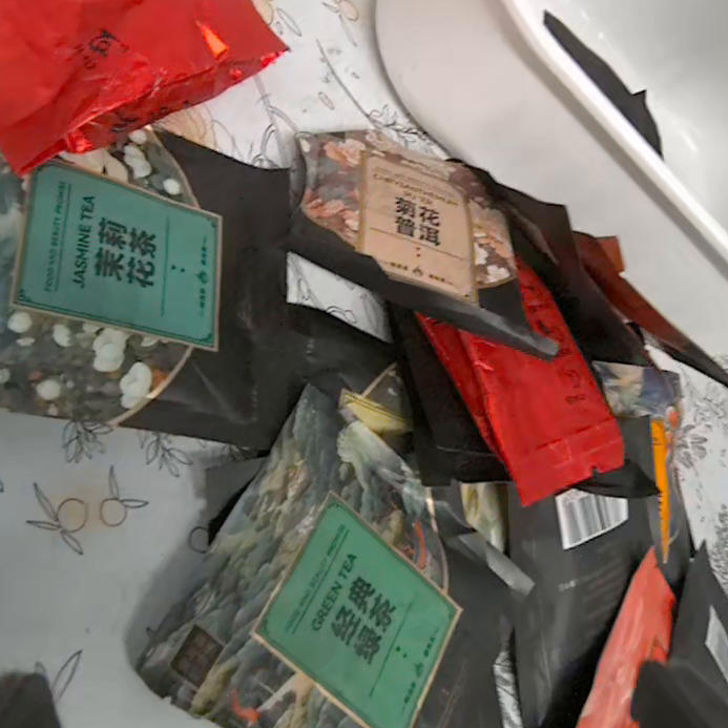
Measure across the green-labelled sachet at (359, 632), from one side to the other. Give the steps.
Real size ~ 3.6 cm
Edges: (317, 683), (414, 568)
Size in the image = sqrt((414 - 317)**2 + (683 - 568)**2) = 150 px
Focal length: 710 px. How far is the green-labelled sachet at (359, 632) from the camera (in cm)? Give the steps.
Distance = focal length * real size / size in the image = 710 * 3.6 / 150 = 17.0 cm
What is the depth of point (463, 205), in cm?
22.6
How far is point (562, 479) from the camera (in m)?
0.199
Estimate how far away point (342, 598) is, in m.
0.175
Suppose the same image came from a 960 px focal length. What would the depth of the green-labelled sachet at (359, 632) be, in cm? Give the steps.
Distance = focal length * real size / size in the image = 960 * 3.6 / 150 = 23.0 cm
